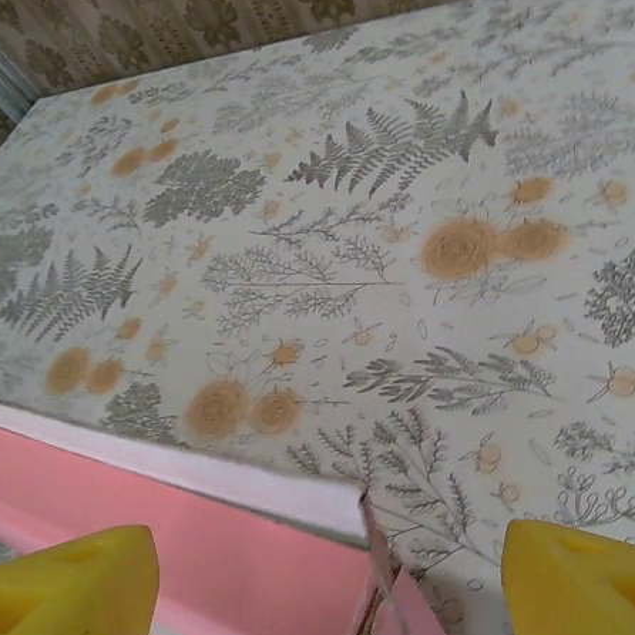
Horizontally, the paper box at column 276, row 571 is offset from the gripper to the left.
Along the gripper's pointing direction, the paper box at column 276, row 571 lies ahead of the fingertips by 23 millimeters.
